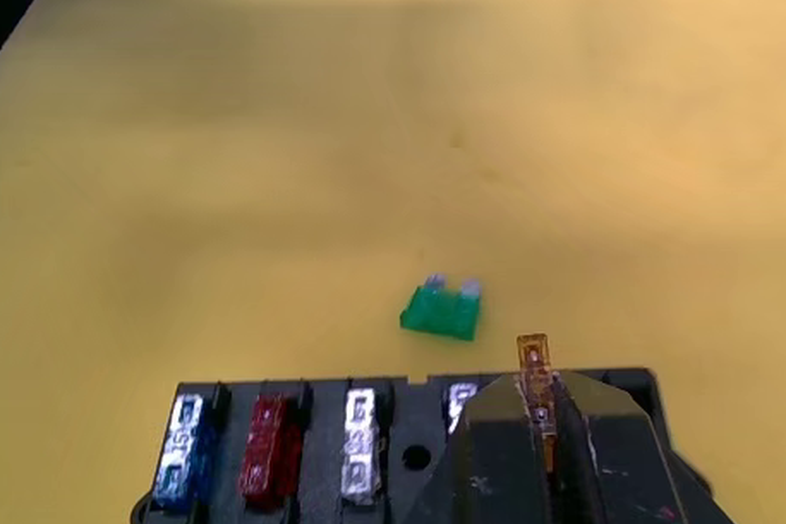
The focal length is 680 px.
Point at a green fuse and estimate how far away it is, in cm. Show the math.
Pixel: (447, 313)
Edge pixels: (410, 299), (478, 312)
Size in the image = √((478 − 410)² + (312 − 299)²) = 69 px
True size ≈ 1.7 cm
Depth = focal length × true size / size in the image = 680 × 1.7 / 69 = 16.8 cm
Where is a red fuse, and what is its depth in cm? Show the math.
Pixel: (275, 442)
Edge pixels: (262, 507), (284, 399)
Size in the image = √((284 − 262)² + (507 − 399)²) = 110 px
True size ≈ 1.9 cm
Depth = focal length × true size / size in the image = 680 × 1.9 / 110 = 11.7 cm
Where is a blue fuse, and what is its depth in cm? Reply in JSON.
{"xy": [182, 476], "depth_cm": 11.0}
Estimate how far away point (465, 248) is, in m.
0.185
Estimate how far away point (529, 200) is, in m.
0.198
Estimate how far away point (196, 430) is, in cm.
11.6
